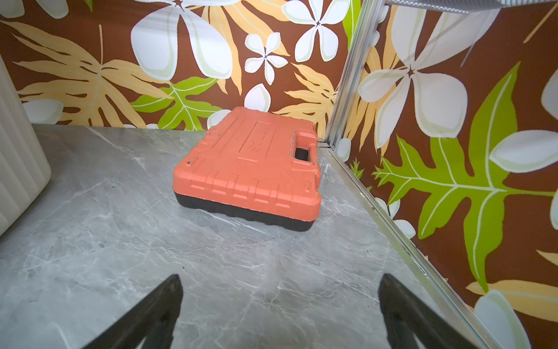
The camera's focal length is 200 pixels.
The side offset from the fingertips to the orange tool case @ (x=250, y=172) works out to 4 centimeters to the left.
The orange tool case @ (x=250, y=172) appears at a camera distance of 26 centimeters.
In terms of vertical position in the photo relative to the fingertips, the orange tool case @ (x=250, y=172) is further up.
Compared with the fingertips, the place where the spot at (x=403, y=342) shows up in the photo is lower.
